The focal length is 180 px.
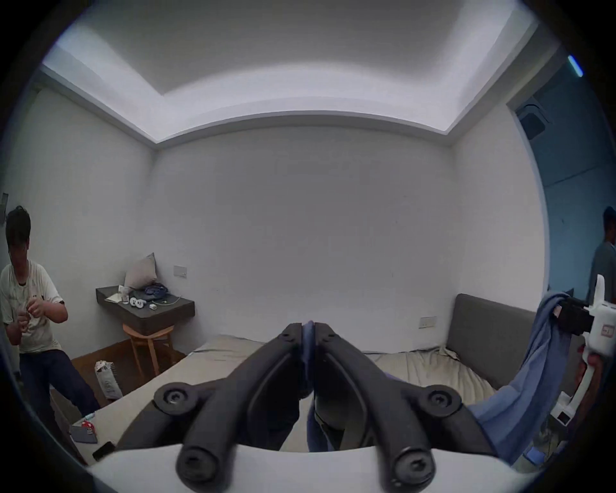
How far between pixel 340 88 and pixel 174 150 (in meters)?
1.859

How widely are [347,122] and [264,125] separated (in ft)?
2.408

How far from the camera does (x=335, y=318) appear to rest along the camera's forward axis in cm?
129.4

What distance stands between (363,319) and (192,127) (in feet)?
7.725

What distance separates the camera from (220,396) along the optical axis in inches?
1.81

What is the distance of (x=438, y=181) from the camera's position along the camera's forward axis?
4.145 ft

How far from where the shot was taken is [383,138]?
132.6cm

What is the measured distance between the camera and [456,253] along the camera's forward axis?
3.992 feet

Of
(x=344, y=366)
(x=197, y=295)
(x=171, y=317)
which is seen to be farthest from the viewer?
(x=197, y=295)

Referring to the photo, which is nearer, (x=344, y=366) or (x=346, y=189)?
(x=344, y=366)

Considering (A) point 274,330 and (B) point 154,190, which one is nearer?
(A) point 274,330

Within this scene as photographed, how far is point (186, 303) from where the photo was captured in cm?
130.3

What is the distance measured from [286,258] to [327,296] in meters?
0.414

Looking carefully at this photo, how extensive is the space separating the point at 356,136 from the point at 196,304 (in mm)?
2051

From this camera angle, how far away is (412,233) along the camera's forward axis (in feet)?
4.167

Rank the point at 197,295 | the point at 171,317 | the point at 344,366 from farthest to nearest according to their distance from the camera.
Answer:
the point at 197,295 > the point at 171,317 > the point at 344,366

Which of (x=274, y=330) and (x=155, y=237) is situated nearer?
(x=274, y=330)

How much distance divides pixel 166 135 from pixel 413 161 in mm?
2666

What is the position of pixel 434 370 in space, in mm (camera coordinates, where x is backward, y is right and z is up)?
(-877, 879, -856)

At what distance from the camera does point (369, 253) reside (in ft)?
4.253

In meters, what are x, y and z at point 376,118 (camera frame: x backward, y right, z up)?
(-1.190, 0.563, 1.057)

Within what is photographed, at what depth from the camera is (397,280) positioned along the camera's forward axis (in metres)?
1.264

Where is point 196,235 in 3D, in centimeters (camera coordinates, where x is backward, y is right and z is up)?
(-143.8, -99.8, 10.6)
